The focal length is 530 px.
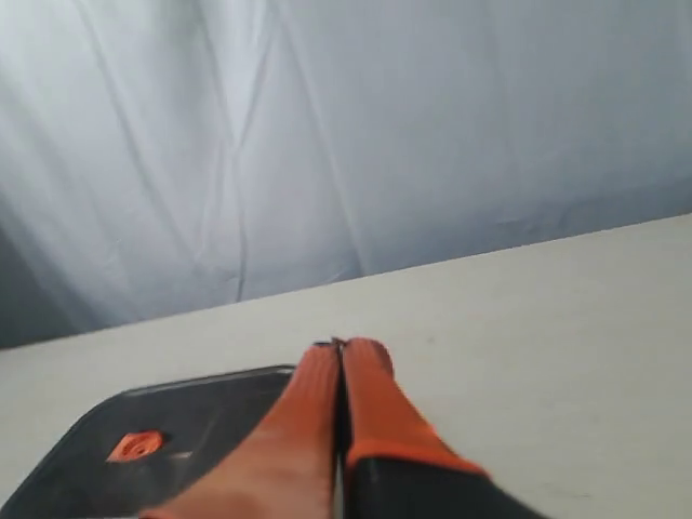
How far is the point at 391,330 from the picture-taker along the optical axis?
1.914ft

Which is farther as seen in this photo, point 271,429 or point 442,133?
point 442,133

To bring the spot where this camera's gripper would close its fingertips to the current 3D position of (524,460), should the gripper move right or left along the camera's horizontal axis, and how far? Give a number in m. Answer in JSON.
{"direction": "right", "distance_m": 0.126}

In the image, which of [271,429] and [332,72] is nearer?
[271,429]

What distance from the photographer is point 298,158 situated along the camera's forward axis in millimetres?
783

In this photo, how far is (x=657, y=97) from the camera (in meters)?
0.631

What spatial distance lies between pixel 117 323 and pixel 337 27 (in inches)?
26.88

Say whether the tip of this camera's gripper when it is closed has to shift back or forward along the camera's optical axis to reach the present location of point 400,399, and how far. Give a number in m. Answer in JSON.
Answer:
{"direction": "back", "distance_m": 0.030}

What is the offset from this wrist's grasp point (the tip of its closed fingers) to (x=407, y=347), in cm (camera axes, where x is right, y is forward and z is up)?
(6.5, 42.4, -8.3)

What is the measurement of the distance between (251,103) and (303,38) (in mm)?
121

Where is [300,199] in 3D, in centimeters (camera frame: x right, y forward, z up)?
(-6.7, 80.9, 5.4)

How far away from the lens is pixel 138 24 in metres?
0.757

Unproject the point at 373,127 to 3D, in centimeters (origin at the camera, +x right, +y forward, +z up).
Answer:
(4.1, 73.5, 14.9)

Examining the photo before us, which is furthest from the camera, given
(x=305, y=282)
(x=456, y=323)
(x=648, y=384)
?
(x=305, y=282)

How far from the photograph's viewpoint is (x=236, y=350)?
0.641 metres

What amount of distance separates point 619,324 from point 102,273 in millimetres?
842

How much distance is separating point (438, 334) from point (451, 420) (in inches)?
5.04

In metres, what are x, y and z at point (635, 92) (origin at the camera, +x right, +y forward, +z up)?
(0.344, 0.635, 0.168)

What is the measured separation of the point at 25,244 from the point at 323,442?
108.9 cm

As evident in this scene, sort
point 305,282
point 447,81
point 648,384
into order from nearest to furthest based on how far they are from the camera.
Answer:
point 648,384 → point 447,81 → point 305,282

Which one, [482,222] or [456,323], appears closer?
[456,323]

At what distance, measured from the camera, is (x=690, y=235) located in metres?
0.587

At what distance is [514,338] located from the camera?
1.658 feet

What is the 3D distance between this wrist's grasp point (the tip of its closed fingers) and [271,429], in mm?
42

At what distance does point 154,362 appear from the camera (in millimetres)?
676

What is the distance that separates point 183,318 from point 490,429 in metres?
0.510

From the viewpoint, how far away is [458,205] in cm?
74.7
